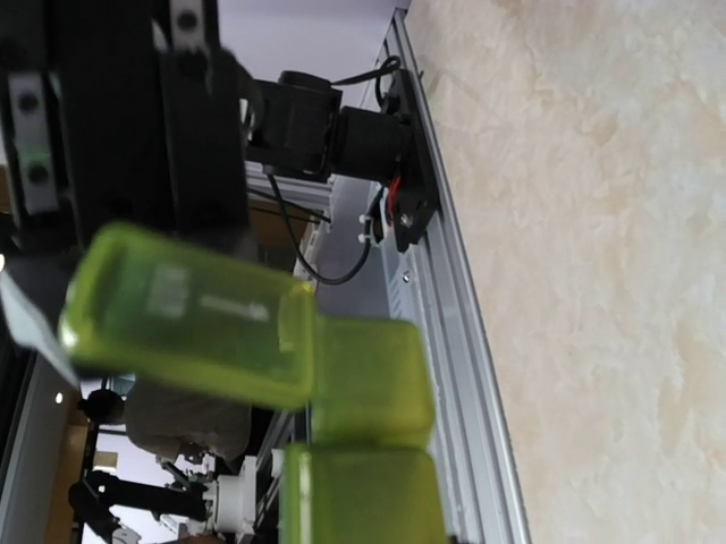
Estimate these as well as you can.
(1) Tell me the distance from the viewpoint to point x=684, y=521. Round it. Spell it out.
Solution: seven inches
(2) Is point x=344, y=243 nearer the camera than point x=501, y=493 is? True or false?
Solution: false
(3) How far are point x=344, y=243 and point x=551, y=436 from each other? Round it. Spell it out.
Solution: nineteen inches
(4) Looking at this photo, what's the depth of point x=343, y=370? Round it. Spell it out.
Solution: four inches
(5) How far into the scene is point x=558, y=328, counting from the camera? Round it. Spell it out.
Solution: eleven inches
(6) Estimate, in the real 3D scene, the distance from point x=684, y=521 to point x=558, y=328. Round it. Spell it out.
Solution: four inches
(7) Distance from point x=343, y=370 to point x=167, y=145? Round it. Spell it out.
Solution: three inches
